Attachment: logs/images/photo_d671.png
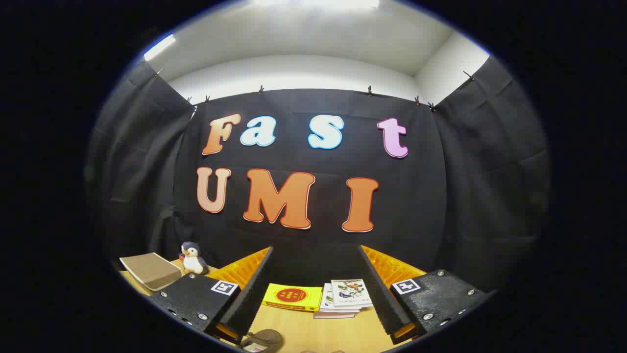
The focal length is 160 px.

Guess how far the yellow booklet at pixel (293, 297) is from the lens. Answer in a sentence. From the viewpoint of this photo, the yellow booklet at pixel (293, 297) is 45.8 centimeters away.
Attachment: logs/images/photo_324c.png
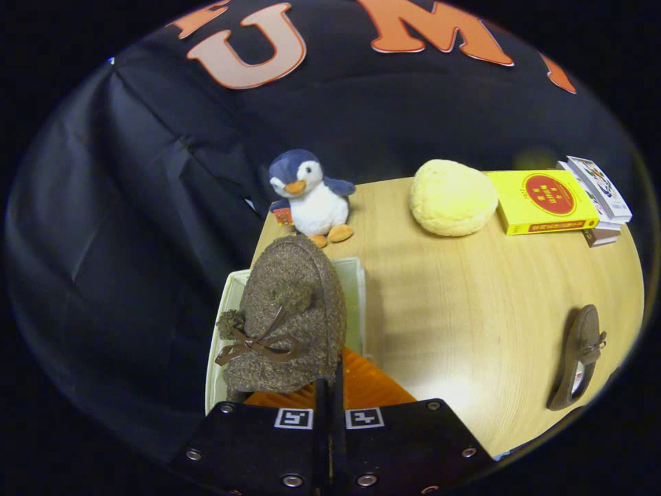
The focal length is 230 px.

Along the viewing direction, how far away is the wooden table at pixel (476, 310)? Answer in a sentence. Along the camera's viewing axis, the wooden table at pixel (476, 310) is 29.7 centimeters out.
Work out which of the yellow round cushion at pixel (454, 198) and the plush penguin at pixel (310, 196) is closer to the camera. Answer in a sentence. Looking at the yellow round cushion at pixel (454, 198) and the plush penguin at pixel (310, 196), the camera sits closer to the yellow round cushion.
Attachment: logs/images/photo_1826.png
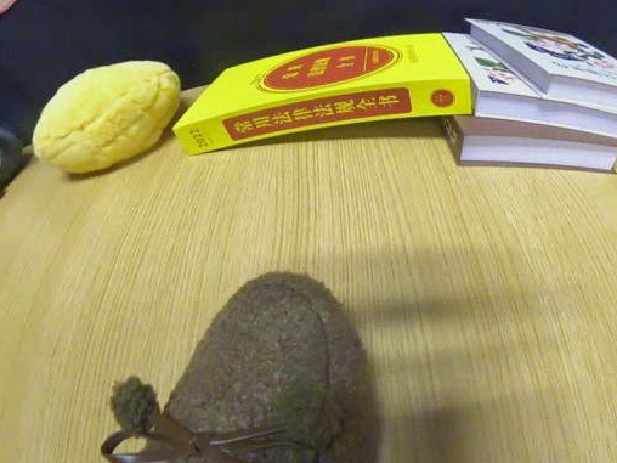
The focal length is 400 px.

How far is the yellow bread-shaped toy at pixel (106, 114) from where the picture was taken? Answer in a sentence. The yellow bread-shaped toy at pixel (106, 114) appears at a camera distance of 32.9 centimeters.
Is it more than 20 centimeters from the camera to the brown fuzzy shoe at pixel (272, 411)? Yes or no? no
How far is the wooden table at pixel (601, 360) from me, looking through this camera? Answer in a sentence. The camera sees the wooden table at pixel (601, 360) at a depth of 15.3 centimeters.
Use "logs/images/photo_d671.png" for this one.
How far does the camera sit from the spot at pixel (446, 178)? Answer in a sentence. The depth of the spot at pixel (446, 178) is 72.5 centimeters.
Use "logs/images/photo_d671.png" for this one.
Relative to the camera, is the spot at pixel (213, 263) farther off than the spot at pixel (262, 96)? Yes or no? no
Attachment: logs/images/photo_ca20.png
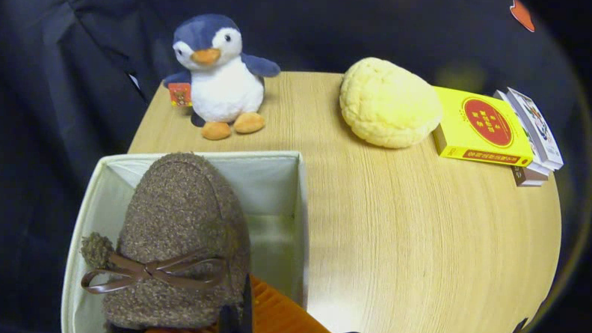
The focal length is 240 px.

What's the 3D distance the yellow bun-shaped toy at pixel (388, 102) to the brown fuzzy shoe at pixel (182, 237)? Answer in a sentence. The direct distance between the yellow bun-shaped toy at pixel (388, 102) and the brown fuzzy shoe at pixel (182, 237) works out to 31.6 centimeters.
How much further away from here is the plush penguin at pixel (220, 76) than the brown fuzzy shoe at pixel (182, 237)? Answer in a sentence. Relative to the brown fuzzy shoe at pixel (182, 237), the plush penguin at pixel (220, 76) is further back by 21.4 centimeters.
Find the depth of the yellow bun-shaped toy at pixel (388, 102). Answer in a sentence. The scene depth at the yellow bun-shaped toy at pixel (388, 102) is 31.8 centimeters.
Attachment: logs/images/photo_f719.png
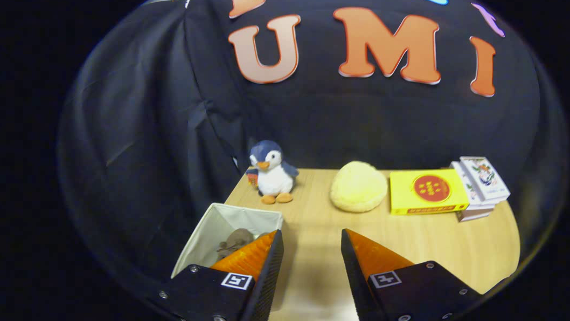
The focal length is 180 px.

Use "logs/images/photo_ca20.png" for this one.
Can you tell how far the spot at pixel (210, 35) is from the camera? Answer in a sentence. Measured from the camera, the spot at pixel (210, 35) is 26.1 centimeters away.
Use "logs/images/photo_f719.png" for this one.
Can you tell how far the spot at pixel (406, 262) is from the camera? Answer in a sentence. The distance from the camera to the spot at pixel (406, 262) is 7.1 centimeters.
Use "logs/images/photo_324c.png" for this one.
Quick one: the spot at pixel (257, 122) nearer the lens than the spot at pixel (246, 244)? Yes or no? yes
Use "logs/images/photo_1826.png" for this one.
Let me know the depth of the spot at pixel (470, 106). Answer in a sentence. The spot at pixel (470, 106) lies at roughly 27.3 centimeters from the camera.
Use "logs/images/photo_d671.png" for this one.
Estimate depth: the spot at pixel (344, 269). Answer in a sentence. The camera sees the spot at pixel (344, 269) at a depth of 68.6 centimeters.
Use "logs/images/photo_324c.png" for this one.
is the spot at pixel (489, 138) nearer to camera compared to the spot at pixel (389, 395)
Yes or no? no
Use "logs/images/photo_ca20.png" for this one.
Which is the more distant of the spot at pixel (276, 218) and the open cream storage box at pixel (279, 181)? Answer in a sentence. As for the spot at pixel (276, 218) and the open cream storage box at pixel (279, 181), the farther away is the spot at pixel (276, 218).
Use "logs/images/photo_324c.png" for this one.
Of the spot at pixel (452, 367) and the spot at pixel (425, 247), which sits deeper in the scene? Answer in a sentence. Out of the spot at pixel (452, 367) and the spot at pixel (425, 247), the one further from the camera is the spot at pixel (425, 247).
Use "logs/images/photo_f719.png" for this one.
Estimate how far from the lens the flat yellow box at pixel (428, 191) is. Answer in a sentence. The estimated depth of the flat yellow box at pixel (428, 191) from the camera is 38.9 centimeters.
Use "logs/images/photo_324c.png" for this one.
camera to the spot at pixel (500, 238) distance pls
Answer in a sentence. In camera coordinates, the spot at pixel (500, 238) has a depth of 34.0 centimeters.
